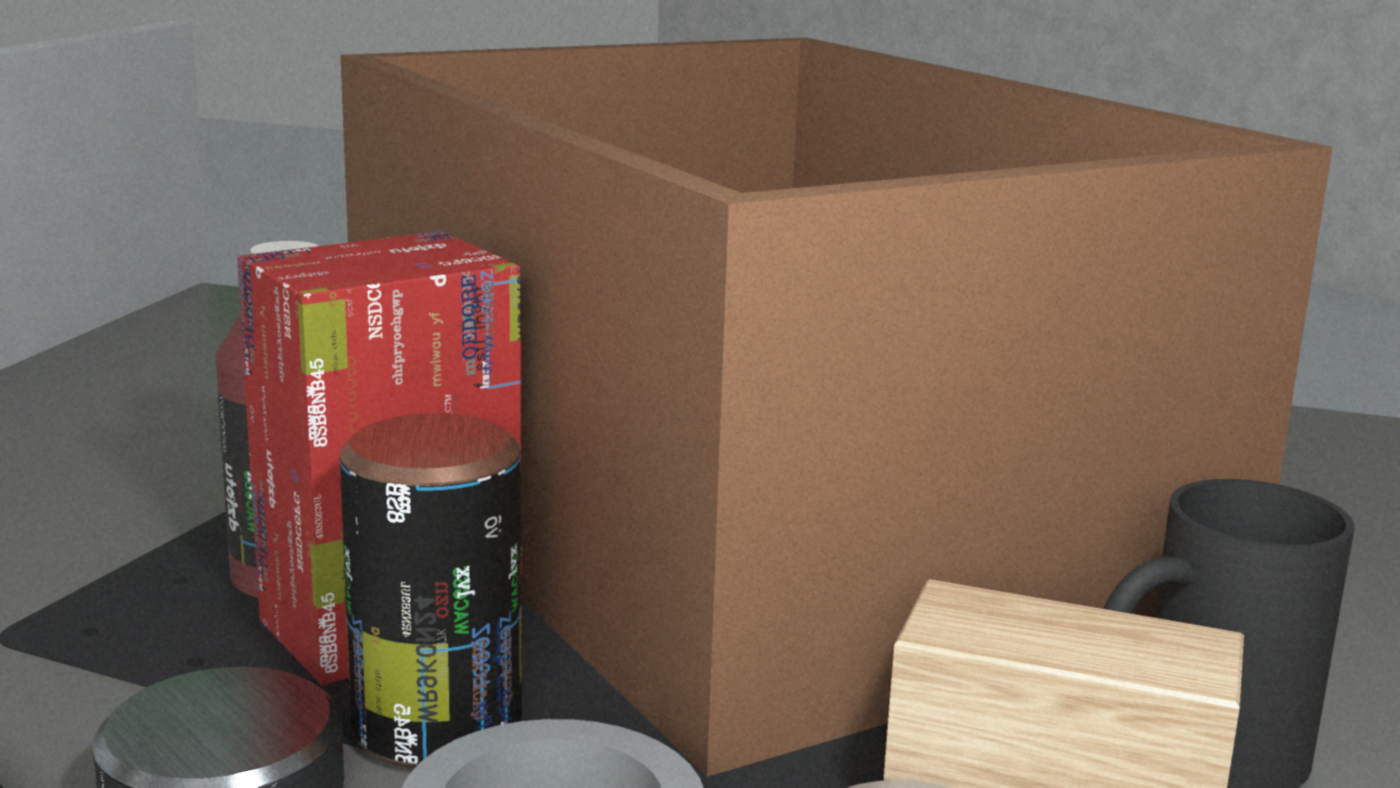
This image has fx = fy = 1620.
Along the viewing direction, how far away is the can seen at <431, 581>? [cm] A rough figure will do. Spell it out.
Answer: fifty-eight centimetres
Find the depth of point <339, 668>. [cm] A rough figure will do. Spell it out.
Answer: sixty-seven centimetres
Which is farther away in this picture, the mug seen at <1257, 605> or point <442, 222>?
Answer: point <442, 222>
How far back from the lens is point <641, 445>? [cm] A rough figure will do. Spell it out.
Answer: sixty-two centimetres
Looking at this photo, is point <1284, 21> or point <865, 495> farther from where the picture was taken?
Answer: point <1284, 21>
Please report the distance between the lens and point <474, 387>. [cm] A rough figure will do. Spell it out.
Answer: sixty-seven centimetres
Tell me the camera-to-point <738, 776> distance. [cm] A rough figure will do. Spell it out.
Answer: sixty-one centimetres
